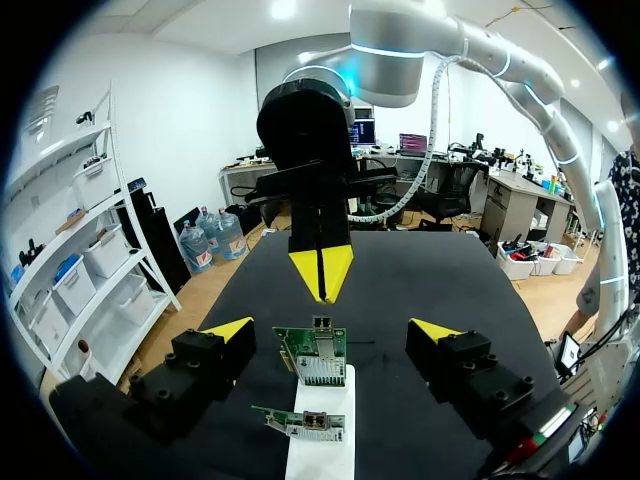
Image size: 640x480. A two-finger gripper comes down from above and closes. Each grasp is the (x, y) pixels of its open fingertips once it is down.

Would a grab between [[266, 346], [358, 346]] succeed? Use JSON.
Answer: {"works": true}

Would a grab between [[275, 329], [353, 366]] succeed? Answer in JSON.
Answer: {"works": false, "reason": "blocked"}

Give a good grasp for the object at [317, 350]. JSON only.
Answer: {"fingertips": [[269, 344], [355, 343]]}

